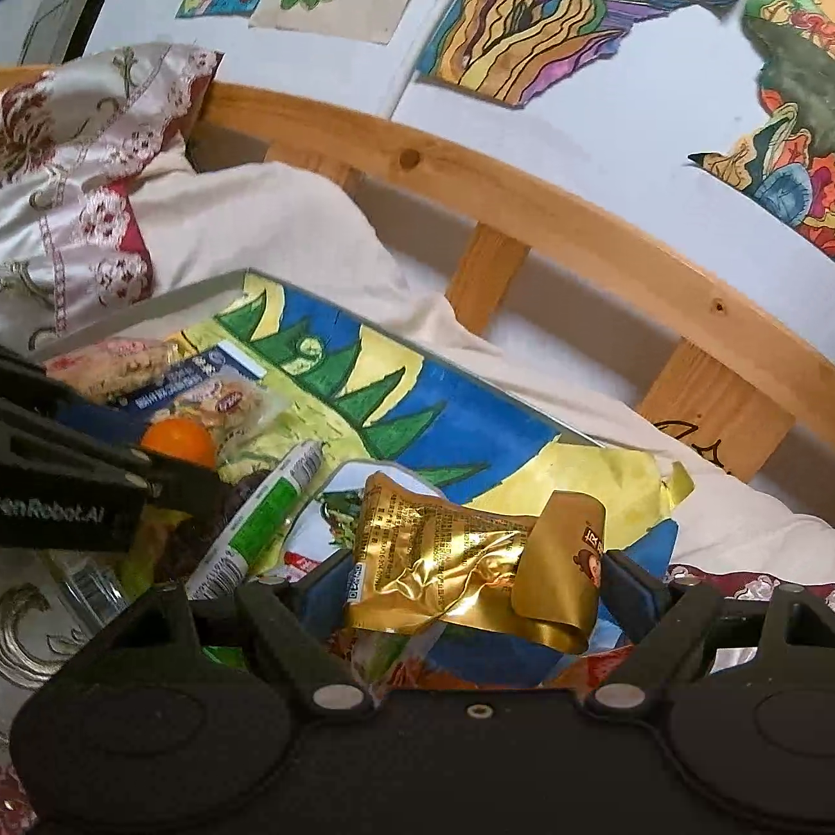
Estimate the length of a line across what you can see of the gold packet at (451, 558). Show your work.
Physical span: about 6.7 cm
Opposite edges: (355, 547), (598, 576)
Apparent span = sqrt((598 - 355)^2 + (576 - 547)^2) = 245 px
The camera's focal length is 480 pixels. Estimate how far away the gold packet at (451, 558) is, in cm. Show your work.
Distance = focal length * physical span / apparent span = 480 * 6.7 / 245 = 13.1 cm
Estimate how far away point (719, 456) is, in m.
0.36
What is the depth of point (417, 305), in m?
0.38
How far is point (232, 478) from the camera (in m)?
0.22
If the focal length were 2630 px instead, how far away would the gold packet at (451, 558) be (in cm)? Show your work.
Distance = focal length * physical span / apparent span = 2630 * 6.7 / 245 = 71.9 cm
